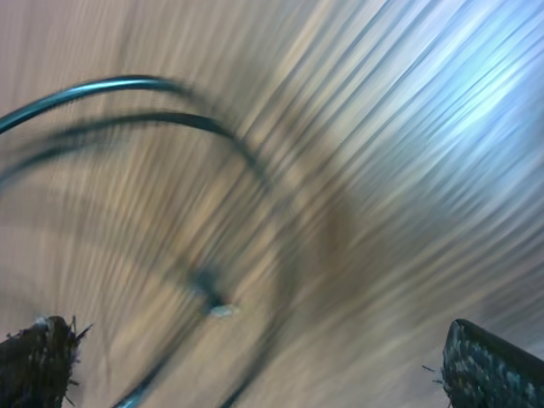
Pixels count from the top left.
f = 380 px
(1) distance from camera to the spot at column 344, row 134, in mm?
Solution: 147 millimetres
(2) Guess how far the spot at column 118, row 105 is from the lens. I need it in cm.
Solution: 23.5 centimetres
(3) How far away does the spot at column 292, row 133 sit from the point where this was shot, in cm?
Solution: 16.0 centimetres
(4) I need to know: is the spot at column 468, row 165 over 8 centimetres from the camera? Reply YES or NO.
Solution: YES
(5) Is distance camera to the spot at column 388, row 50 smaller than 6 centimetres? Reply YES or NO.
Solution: NO
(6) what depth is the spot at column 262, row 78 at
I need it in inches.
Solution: 6.5 inches
